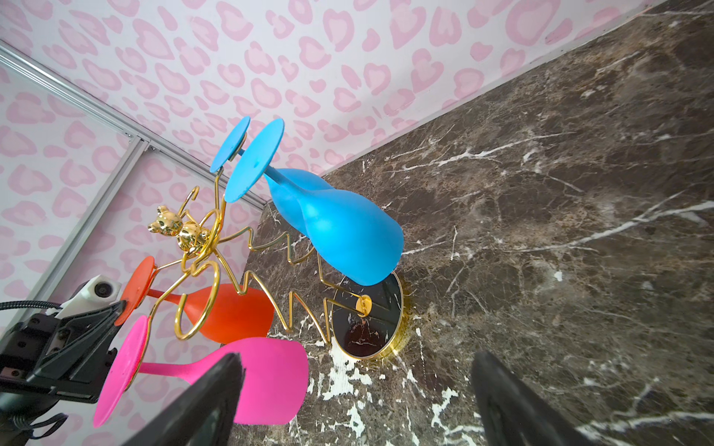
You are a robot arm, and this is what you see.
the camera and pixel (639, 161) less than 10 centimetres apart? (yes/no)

No

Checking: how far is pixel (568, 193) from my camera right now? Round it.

About 32 centimetres.

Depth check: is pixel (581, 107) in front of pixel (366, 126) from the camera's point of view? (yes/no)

Yes

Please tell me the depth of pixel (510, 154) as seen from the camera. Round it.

It's 39 centimetres away.

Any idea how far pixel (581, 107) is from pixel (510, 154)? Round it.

Best guess: 10 centimetres.

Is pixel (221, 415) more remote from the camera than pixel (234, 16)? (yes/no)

No

